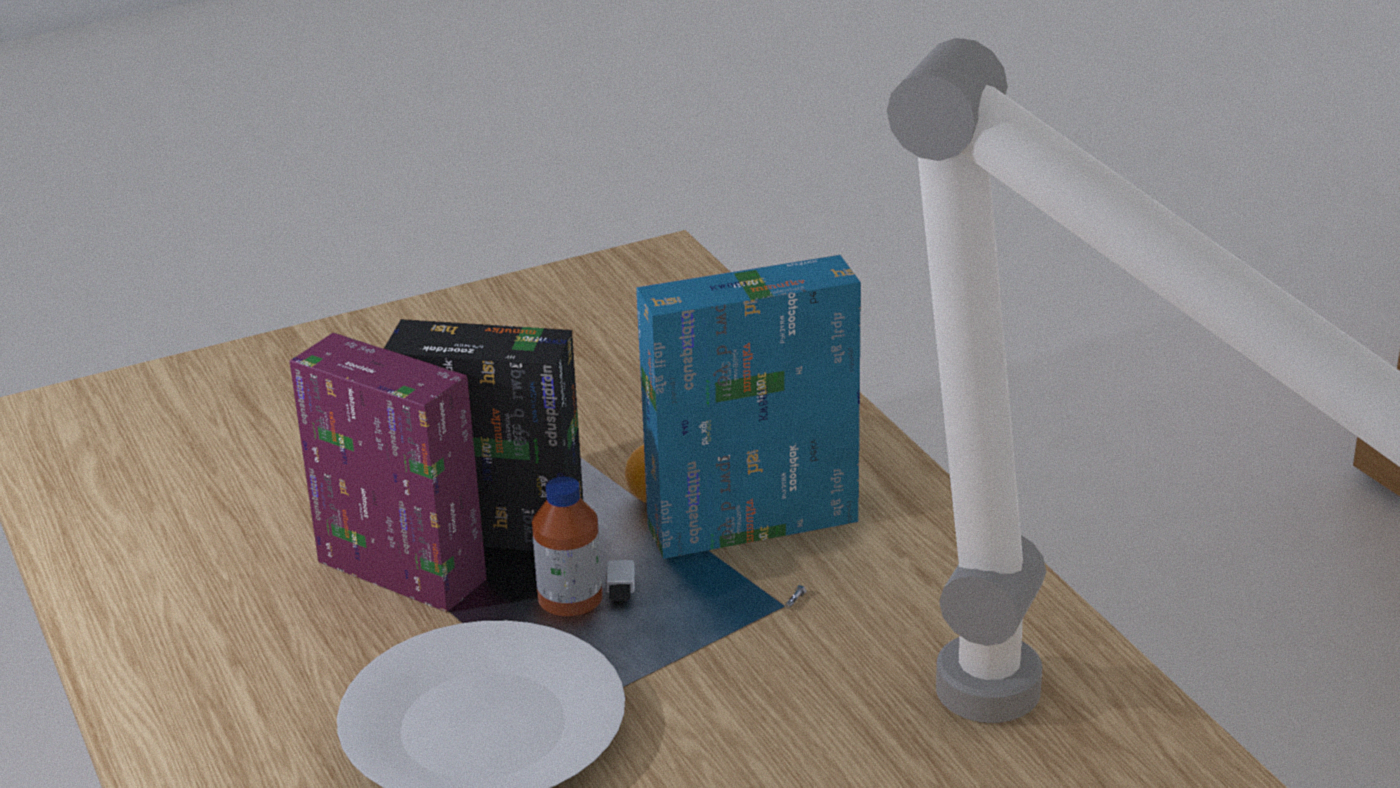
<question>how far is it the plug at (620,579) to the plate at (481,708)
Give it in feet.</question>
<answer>0.7 feet</answer>
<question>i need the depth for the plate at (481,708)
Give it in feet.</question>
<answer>6.3 feet</answer>
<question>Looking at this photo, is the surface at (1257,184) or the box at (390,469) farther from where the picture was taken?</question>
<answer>The surface at (1257,184)</answer>
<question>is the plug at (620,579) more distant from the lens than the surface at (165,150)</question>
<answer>No</answer>
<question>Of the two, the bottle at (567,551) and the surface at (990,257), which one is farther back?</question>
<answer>The bottle at (567,551)</answer>
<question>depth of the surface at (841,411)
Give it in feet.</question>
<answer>6.9 feet</answer>
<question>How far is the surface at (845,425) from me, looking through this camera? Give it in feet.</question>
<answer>6.9 feet</answer>
